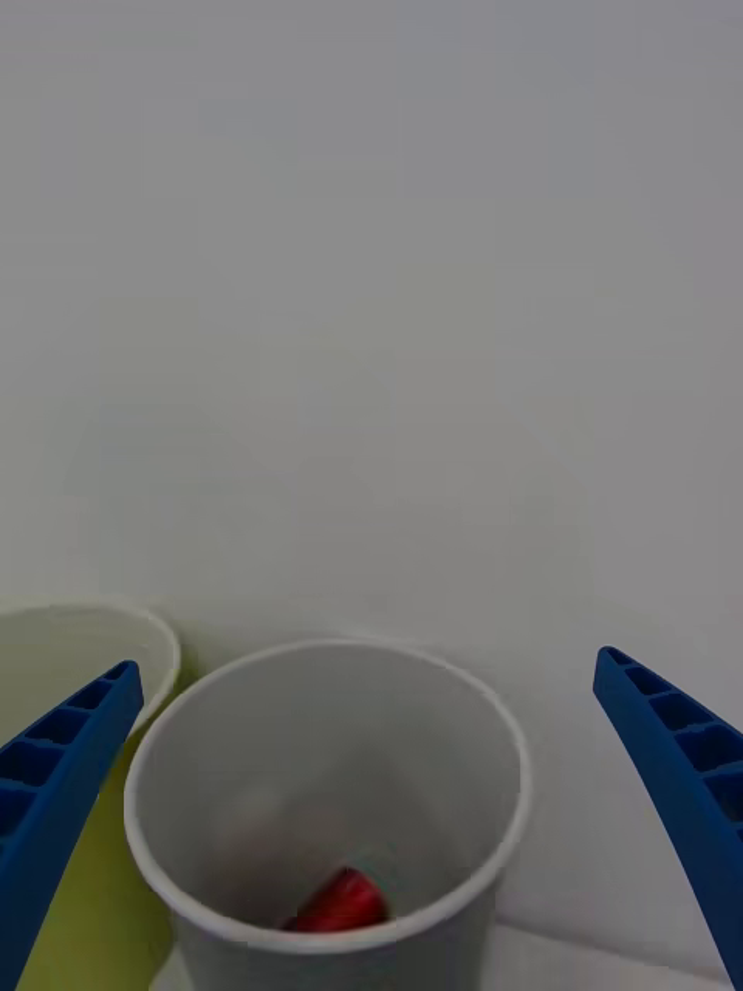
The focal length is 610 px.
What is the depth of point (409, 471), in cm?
37.1
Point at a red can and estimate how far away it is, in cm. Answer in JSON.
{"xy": [335, 901], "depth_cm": 39.7}
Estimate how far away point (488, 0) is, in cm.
29.1
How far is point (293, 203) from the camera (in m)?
0.34
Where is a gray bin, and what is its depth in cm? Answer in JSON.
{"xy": [328, 805], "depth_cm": 42.2}
